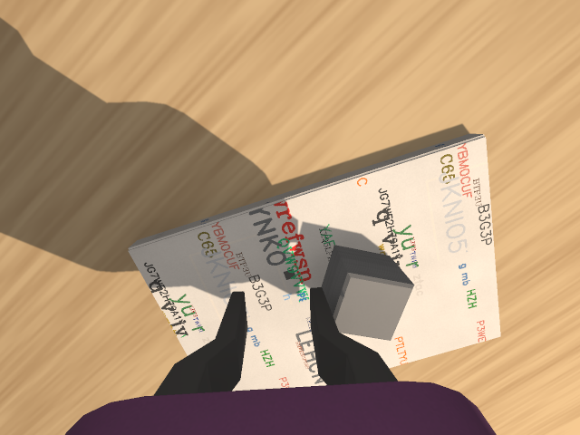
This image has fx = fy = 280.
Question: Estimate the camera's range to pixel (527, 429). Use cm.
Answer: Roughly 21.5 cm.

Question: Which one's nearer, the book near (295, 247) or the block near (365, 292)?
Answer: The block sits closer.

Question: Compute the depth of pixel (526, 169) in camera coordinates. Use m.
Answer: I'd estimate 0.148 m.

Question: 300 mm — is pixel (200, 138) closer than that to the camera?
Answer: yes

